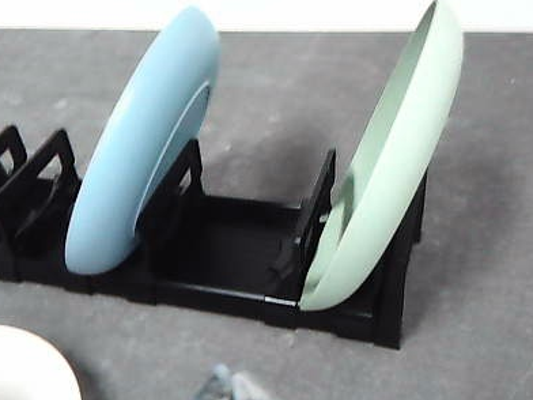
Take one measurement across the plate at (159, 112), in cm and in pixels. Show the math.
Real span ≈ 17.9 cm
Opposite edges: (73, 271), (209, 22)
Apparent span = √((209 - 73)² + (271 - 22)²) = 284 px
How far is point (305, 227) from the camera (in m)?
0.39
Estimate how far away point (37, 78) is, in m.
0.76
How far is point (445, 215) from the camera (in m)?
0.49
